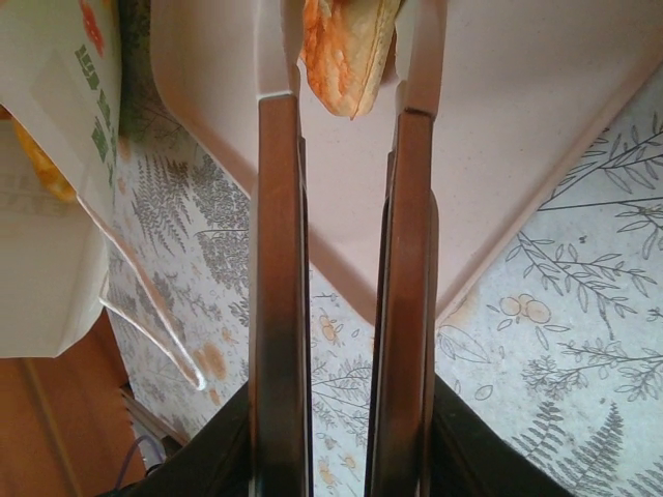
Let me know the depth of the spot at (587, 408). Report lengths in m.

It's about 0.149 m away.

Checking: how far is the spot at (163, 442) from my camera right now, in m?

That's 0.592 m.

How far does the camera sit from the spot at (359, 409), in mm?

Its depth is about 249 mm.

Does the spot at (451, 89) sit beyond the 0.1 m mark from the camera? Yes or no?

yes

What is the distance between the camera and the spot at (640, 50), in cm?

I'd say 10.9 cm.

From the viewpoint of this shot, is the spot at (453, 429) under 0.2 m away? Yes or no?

yes

